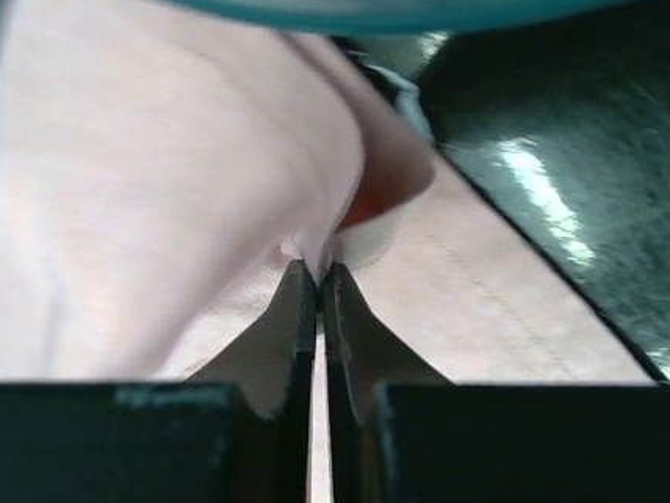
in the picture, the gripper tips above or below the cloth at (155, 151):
below
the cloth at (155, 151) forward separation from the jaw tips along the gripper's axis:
5 centimeters
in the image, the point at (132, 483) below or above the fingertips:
below
